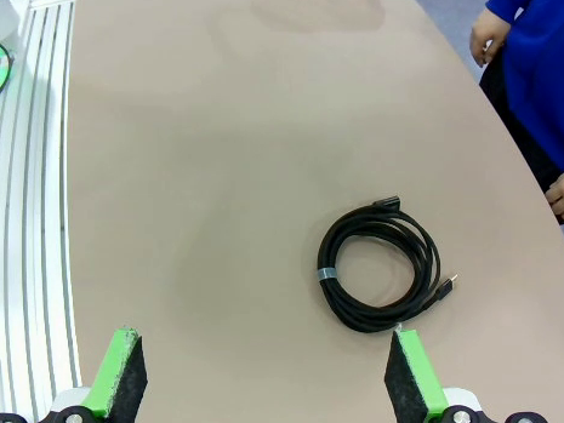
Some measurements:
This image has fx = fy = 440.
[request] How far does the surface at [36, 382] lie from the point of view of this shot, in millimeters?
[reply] 455 millimeters
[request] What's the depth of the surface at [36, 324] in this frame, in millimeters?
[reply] 493 millimeters
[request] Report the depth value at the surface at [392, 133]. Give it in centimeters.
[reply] 54.1 centimeters
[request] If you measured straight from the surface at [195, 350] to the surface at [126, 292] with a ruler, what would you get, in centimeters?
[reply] 8.7 centimeters
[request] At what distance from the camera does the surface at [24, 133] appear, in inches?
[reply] 25.1 inches
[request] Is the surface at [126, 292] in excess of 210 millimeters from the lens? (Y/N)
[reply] Y
